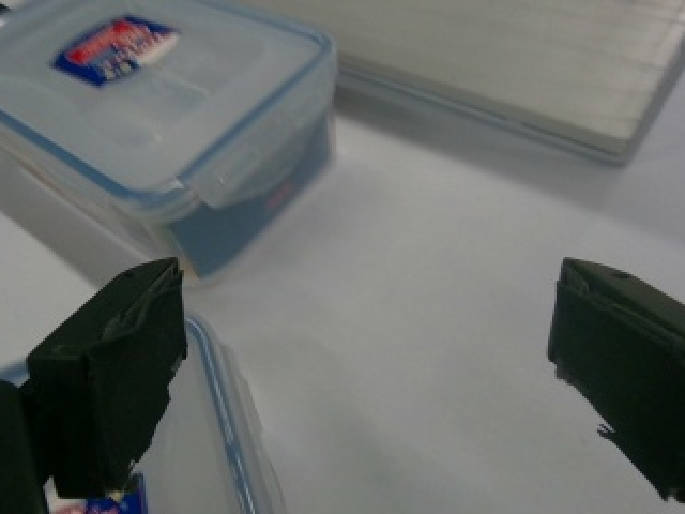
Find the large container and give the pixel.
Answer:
(142,97)

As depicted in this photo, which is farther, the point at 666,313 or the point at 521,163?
the point at 521,163

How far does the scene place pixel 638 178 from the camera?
236mm

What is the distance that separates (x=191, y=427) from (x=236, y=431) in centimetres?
1.9

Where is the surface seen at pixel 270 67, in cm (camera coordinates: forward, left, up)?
(20.1, 3.1, 8.3)

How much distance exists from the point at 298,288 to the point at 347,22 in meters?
0.206

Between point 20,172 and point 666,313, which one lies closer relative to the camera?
point 666,313

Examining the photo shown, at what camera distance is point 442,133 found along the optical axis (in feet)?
0.875

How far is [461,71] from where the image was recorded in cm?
27.5

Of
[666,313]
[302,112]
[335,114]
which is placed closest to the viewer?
[666,313]

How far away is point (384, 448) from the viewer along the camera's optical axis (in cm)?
17.3

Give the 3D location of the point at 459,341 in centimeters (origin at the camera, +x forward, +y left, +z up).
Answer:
(19.5, -4.8, -3.5)

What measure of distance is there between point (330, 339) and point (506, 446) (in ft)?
0.257

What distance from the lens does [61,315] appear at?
0.217 m

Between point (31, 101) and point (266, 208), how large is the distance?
4.48 inches

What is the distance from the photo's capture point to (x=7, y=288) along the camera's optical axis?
228mm

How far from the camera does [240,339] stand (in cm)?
20.3

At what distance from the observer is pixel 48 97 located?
0.201 meters
